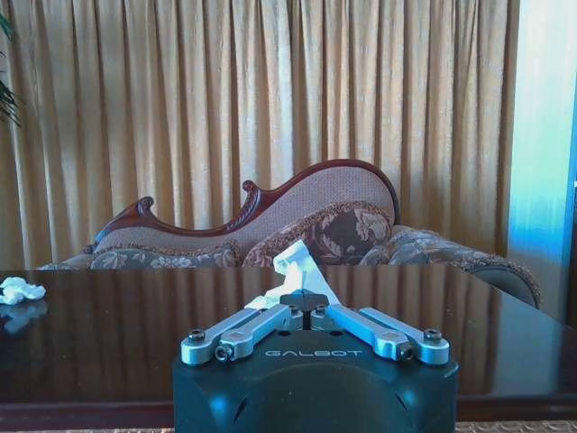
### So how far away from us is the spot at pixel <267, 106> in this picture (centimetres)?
238.7 centimetres

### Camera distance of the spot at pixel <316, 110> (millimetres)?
2393 millimetres

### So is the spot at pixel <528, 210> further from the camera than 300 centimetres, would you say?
no

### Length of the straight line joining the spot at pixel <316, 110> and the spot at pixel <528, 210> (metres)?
1.400 metres

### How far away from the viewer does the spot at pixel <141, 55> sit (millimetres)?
2318 millimetres

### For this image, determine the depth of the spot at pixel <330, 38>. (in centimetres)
236.2 centimetres

